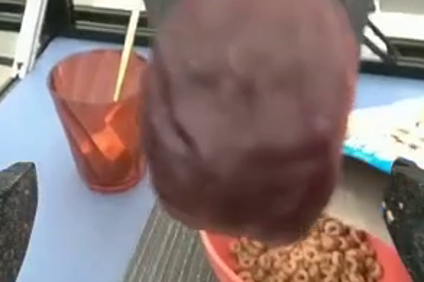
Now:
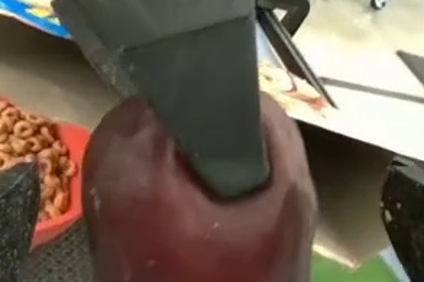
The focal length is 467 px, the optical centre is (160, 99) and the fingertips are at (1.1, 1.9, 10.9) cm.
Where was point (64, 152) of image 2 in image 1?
[371, 254]
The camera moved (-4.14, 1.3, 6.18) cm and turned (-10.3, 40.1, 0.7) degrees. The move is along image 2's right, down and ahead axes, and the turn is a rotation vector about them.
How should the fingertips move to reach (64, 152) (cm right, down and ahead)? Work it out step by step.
Match in image 1: (371, 254)
Lens distortion: small
With the camera's turn undone = (371, 254) rotated by (10.3, -40.1, -0.7) degrees = (27, 156)
Disparity in x = 27 - 64 = -37 px
Pixels from centre = 27 - 160 = -133 px
Depth = (focal length * move right - pixels from centre * move ahead) / disparity = (467 * (-4.14) - (-133) * 6.18) / (-37) = (-1933.38 - (-821.94)) / (-37) = -1111.44 / (-37) = 30.0 cm
Right of the camera = (x - centre x) * depth / focal length = (64 - 160) * 30.0 / 467 = -6.2 cm
Down from the camera = (y - centre y) * depth / focal length = (152 - 99) * 30.0 / 467 = 3.4 cm
From the fingertips = (right, down, depth) - fingertips = (-6.2, 3.4, 30.0) - (1.1, 1.9, 10.9) = (-7.3, 1.5, 19.1) cm
Would the fingertips close on that exact spot? no
